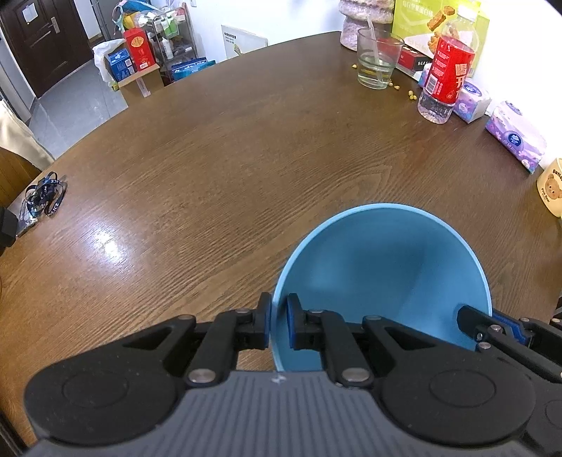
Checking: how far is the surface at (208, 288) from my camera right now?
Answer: 0.258 metres
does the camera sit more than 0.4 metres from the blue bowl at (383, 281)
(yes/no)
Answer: No
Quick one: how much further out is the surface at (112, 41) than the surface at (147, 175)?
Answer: 0.917 metres
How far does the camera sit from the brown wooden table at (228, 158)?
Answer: 0.338 metres
